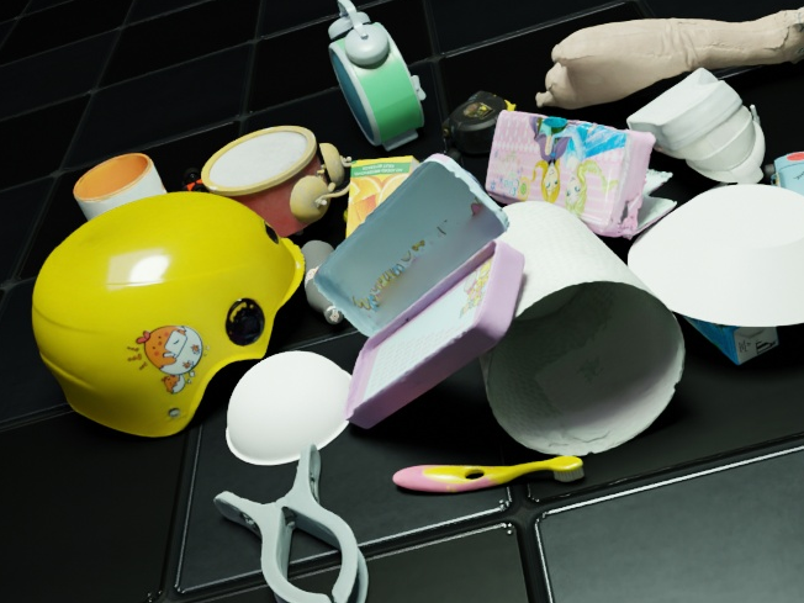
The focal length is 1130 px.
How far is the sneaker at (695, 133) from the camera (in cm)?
97.9
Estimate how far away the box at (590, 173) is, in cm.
95.9
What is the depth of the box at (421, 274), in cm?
80.1
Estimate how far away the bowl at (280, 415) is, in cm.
88.3
